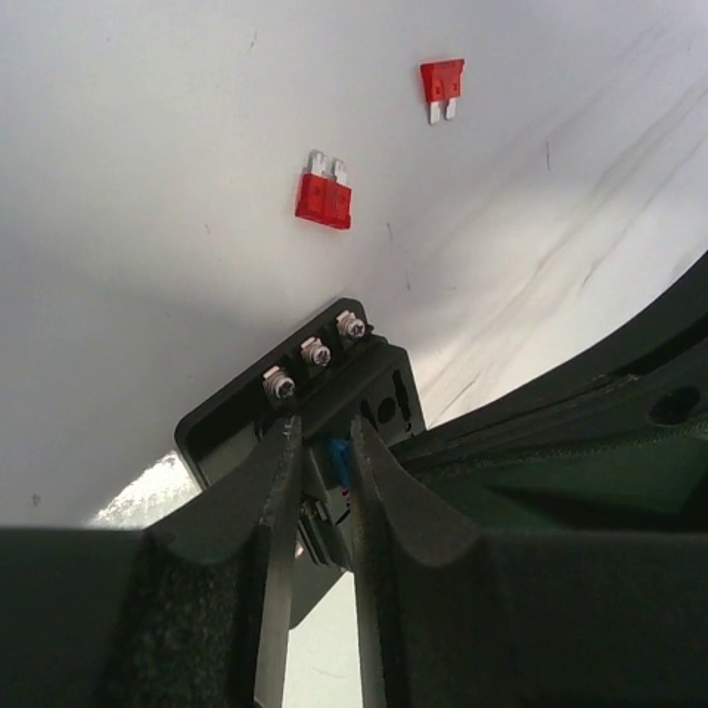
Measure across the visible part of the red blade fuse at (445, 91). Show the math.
Real span ≈ 1.8 cm
Endpoints: (441, 62), (450, 118)
Span in the image = sqrt((450 - 441)^2 + (118 - 62)^2) = 57 px
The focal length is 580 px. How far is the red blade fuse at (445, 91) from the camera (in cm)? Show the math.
Depth = focal length * real span / span in the image = 580 * 1.8 / 57 = 18.3 cm
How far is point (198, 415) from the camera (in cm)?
14.8
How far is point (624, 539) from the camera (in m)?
0.033
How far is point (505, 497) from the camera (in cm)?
13.6
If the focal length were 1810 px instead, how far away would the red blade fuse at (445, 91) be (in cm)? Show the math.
Depth = focal length * real span / span in the image = 1810 * 1.8 / 57 = 57.2 cm
